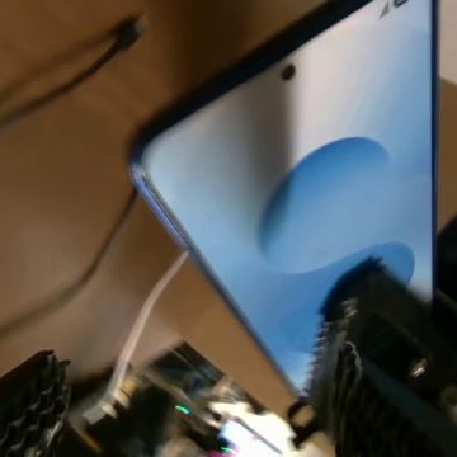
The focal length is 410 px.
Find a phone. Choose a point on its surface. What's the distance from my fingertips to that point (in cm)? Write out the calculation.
Where the fingertips would meet: pixel (201, 375), depth ≈ 9.5 cm
Phone: pixel (284, 160), depth ≈ 9.9 cm
Forward = object depth - fingertip depth = 9.9 - 9.5 = 0.4 cm
Right of the fingertips ≈ 2.0 cm
Down from the fingertips ≈ -5.0 cm
Straight-line distance = sqrt(forward^2 + right^2 + down^2) = sqrt(0.4^2 + 2.0^2 + (-5.0)^2) = 5.4 cm
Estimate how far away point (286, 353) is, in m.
0.154
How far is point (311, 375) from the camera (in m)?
0.166
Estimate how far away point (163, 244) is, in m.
0.567
